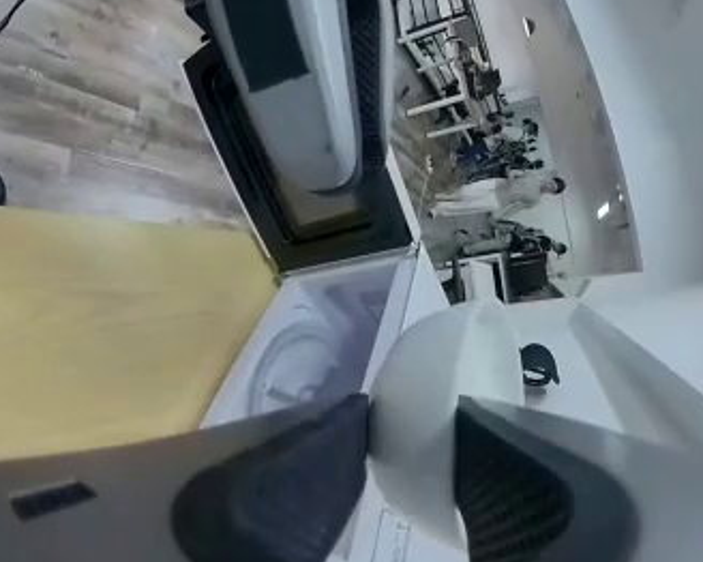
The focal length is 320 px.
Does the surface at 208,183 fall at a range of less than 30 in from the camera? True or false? False
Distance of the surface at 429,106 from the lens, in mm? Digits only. 3326
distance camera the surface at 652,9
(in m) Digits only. 1.766
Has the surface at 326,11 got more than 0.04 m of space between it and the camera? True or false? True
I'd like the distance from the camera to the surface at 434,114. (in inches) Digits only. 159.6
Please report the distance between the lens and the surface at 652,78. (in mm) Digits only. 1977
